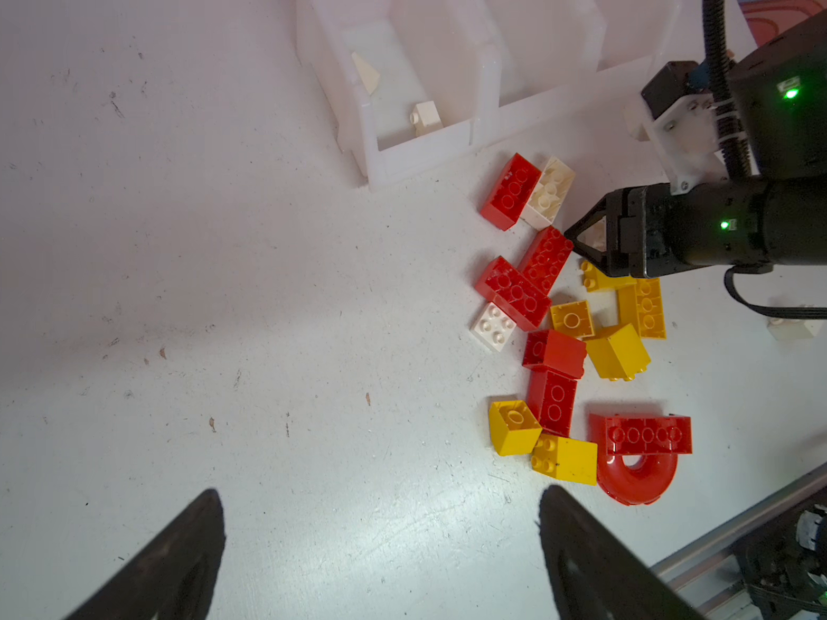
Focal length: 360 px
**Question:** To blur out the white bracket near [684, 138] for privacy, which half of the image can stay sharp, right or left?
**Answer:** Left.

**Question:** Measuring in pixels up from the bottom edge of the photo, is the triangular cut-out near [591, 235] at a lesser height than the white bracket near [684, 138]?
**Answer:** Yes.

